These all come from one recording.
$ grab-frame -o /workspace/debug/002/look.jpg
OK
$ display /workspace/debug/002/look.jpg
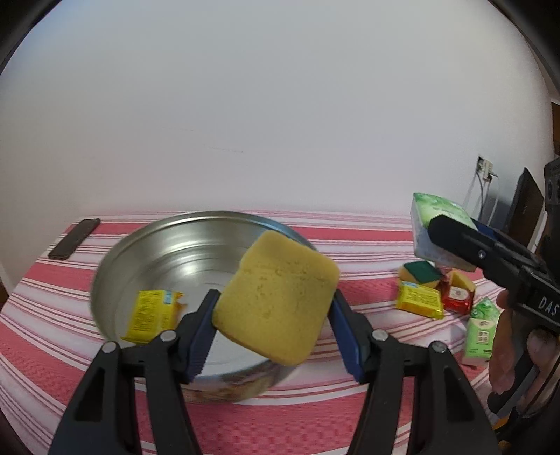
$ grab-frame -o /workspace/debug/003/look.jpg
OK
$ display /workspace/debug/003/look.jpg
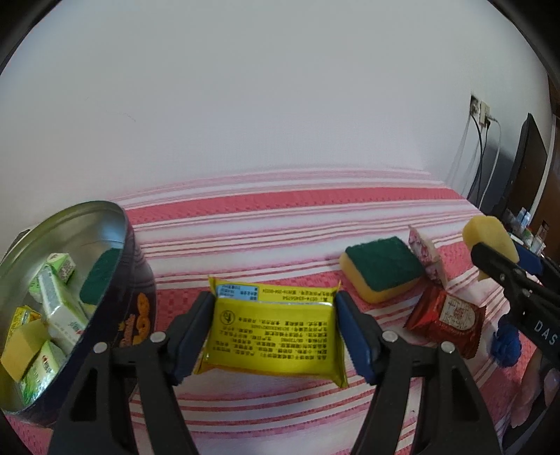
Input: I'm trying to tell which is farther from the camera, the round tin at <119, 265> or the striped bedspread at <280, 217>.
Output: the striped bedspread
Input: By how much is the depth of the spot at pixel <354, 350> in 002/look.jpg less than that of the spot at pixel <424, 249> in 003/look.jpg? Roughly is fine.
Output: 85 mm
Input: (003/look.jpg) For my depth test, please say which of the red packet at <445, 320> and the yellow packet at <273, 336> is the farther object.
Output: the red packet
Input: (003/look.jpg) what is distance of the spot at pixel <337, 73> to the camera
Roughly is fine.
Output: 300 mm
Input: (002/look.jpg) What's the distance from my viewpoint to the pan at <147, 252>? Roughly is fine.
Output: 269 mm
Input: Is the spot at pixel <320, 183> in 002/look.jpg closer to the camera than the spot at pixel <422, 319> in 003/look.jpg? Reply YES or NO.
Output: NO
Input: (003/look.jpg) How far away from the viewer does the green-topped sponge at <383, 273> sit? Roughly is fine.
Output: 162 mm
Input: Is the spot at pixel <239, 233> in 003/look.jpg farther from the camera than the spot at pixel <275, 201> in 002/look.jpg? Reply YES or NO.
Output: NO
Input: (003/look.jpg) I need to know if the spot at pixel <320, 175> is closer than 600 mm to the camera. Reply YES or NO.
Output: YES
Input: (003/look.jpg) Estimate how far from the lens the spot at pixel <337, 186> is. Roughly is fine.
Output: 344 mm
